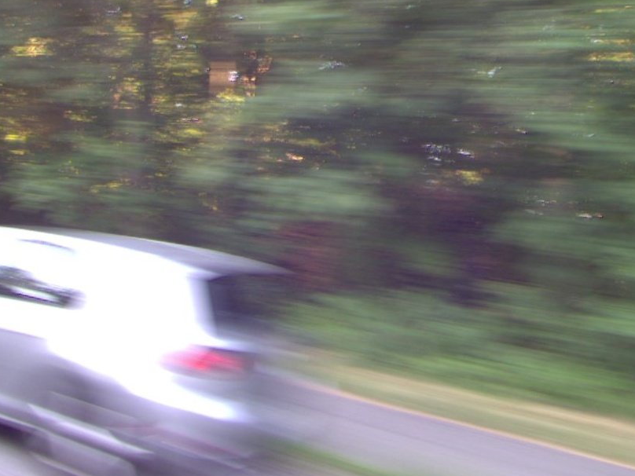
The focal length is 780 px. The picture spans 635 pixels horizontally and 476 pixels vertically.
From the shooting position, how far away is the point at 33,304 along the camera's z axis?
4920mm

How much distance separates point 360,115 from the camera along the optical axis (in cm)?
1083

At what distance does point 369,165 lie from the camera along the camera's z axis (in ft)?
35.3

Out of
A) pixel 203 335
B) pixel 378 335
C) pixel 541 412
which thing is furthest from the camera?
pixel 378 335

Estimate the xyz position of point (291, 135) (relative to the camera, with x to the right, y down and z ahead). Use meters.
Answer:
(-0.35, -1.30, 10.21)

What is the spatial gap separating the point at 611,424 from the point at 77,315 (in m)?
5.50

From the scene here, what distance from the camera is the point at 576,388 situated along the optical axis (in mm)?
8159

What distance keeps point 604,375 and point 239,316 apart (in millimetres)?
5189

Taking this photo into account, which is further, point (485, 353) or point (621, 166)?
point (485, 353)

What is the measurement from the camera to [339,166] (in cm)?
1070

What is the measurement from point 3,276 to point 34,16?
26.9 ft

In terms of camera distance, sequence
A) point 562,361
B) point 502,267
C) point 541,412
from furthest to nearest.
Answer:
point 502,267 > point 562,361 > point 541,412

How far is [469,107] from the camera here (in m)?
10.2

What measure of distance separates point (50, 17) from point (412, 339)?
25.7 ft

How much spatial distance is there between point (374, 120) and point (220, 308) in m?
6.40

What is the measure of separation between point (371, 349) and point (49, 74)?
6.91 m

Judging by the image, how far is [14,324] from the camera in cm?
489

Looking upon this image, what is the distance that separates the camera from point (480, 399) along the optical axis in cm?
820

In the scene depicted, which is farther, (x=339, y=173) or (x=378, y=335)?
(x=339, y=173)

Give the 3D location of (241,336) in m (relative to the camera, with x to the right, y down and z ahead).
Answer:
(-0.48, 0.60, 4.85)

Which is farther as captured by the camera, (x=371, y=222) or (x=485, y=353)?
(x=371, y=222)

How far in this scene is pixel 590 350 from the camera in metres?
9.27

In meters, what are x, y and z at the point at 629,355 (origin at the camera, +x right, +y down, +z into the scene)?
(3.36, 1.22, 8.43)
